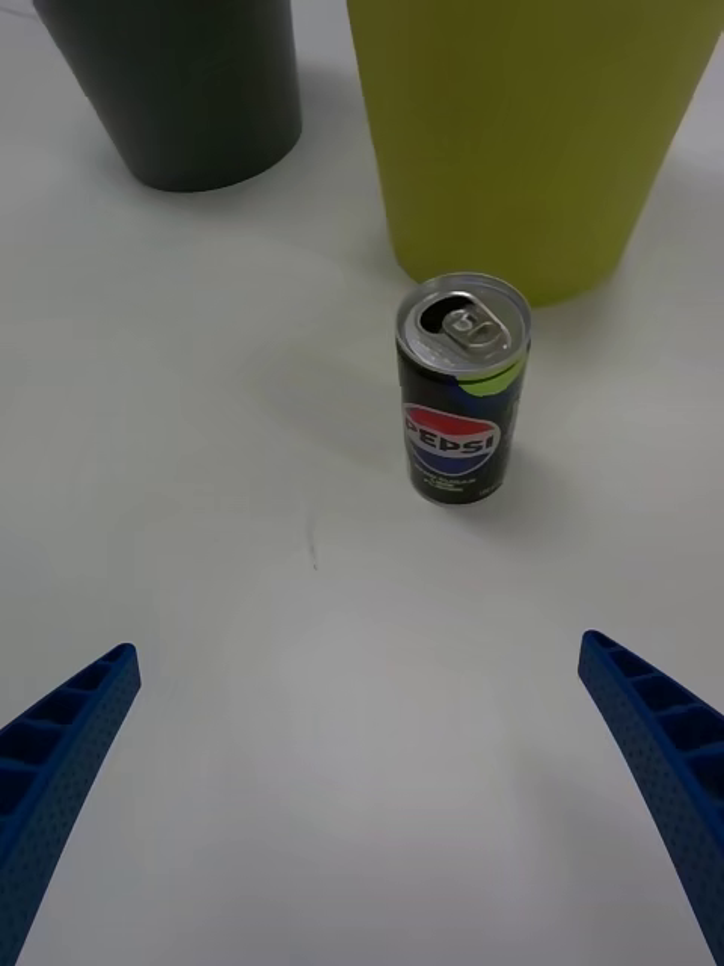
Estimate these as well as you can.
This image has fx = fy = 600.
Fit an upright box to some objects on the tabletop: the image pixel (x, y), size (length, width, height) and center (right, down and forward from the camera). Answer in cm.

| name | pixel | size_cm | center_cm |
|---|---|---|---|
| black pepsi can | [463, 340] | [4.9, 4.9, 9.9] | [4.2, -3.4, 26.5] |

